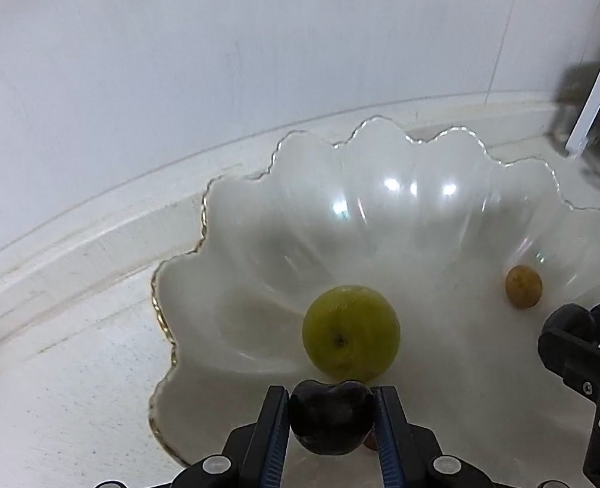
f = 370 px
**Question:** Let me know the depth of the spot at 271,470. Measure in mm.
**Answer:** 77 millimeters

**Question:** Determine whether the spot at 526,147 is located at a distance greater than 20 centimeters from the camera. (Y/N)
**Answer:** Y

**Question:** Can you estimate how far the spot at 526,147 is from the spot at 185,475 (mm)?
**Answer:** 447 millimeters

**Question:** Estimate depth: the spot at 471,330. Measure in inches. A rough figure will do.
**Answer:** 8 inches

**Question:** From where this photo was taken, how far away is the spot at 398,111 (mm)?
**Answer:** 286 millimeters

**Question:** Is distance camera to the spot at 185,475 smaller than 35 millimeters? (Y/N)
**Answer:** N

